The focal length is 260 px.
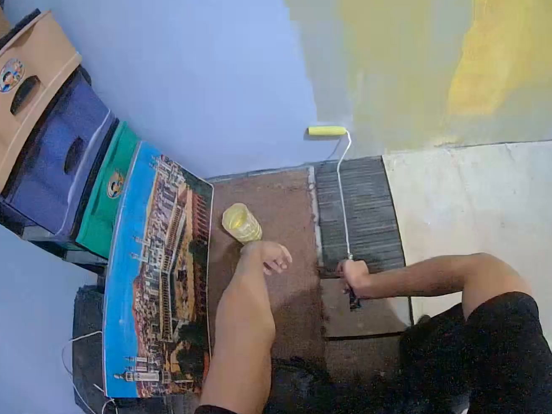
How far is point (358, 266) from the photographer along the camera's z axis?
583mm

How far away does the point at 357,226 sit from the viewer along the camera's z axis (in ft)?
2.579

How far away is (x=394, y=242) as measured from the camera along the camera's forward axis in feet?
2.422

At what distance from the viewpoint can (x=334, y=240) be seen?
807mm

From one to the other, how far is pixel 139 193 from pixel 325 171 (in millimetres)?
633

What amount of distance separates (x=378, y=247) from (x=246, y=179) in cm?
54.4

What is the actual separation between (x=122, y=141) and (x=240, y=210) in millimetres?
422

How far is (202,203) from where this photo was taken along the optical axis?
0.932m

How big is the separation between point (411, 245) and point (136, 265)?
80.6 centimetres

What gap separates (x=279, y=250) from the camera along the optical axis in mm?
661

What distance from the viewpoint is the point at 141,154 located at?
2.366ft

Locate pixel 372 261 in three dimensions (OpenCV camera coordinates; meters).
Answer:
(0.285, 0.168, 0.721)

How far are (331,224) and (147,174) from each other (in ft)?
1.996

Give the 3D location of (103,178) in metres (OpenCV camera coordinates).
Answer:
(-0.473, -0.067, 0.586)

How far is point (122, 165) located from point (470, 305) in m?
0.848

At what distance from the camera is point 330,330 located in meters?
0.686

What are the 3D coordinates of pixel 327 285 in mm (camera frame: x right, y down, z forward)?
(153, 241, 751)

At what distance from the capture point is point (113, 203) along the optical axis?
60.3 cm
